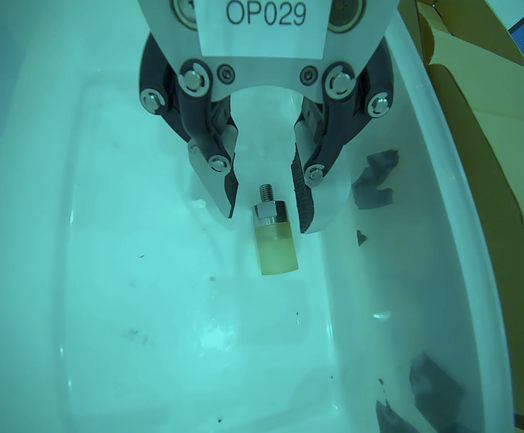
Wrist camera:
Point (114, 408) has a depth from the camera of 103 millimetres.
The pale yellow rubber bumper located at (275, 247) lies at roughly 116 millimetres from the camera.
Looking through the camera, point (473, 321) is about 69 millimetres away.
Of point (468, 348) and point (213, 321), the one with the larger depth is point (213, 321).
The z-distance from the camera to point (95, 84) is 141 millimetres.
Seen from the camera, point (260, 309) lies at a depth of 133 millimetres.
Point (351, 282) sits 138 millimetres from the camera.
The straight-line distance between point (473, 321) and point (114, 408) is 190 millimetres.
